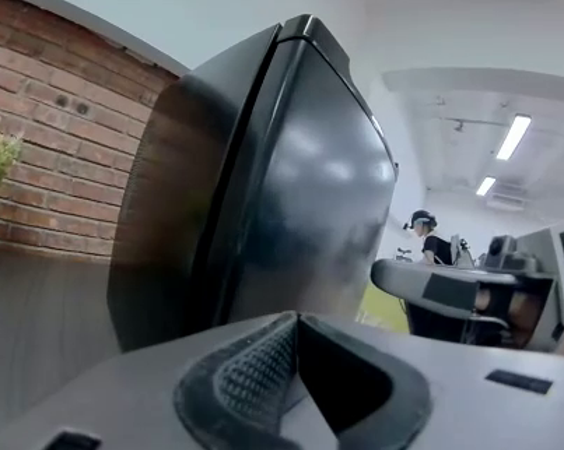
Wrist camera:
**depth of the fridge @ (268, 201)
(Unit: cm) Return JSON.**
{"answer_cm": 15.3}

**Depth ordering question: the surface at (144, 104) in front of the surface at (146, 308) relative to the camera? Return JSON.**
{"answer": false}

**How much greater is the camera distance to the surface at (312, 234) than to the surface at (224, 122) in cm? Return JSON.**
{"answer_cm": 4.1}

